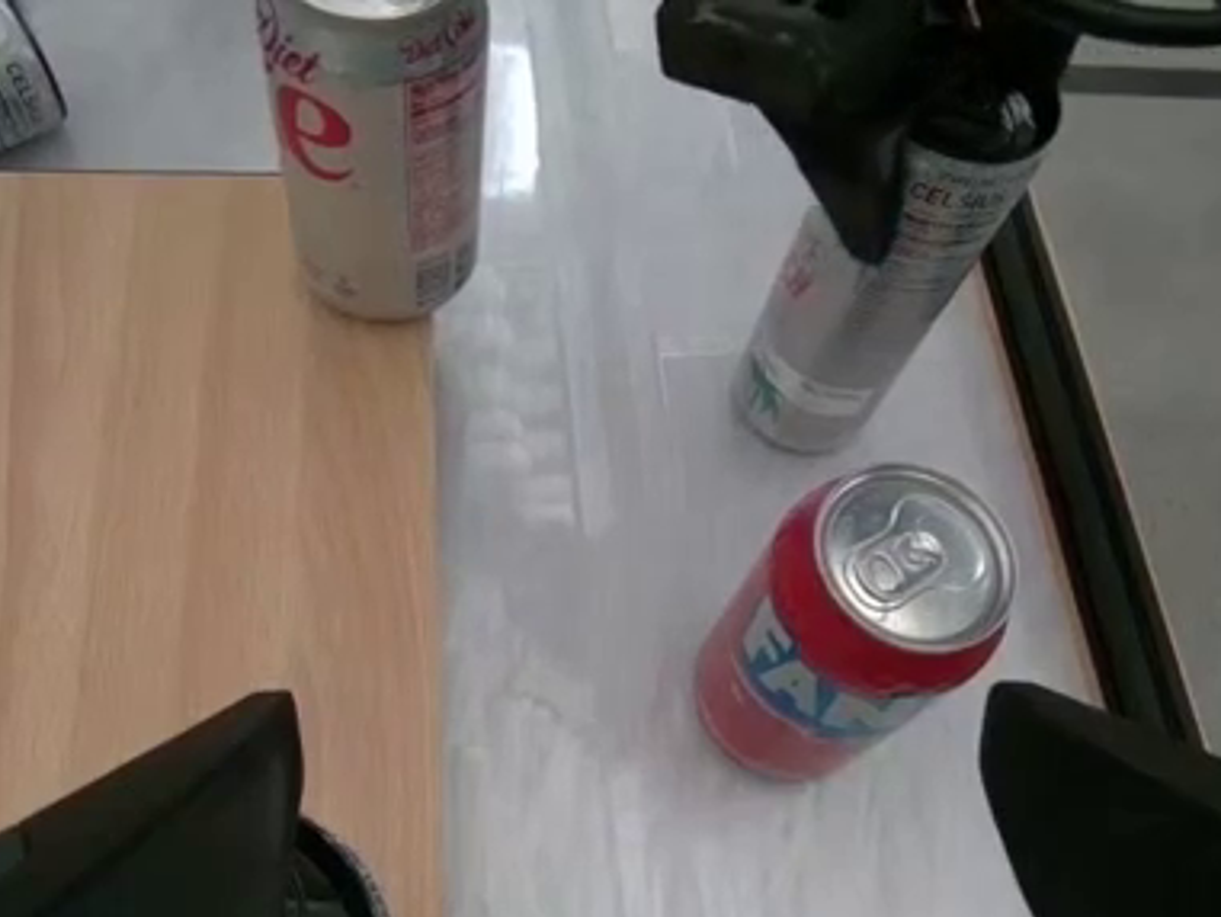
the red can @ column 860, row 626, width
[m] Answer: 0.057 metres
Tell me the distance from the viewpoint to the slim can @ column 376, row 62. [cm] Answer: 27.5 centimetres
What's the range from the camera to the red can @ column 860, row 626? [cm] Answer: 26.2 centimetres
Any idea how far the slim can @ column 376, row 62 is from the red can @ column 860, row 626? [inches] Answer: 7.6 inches
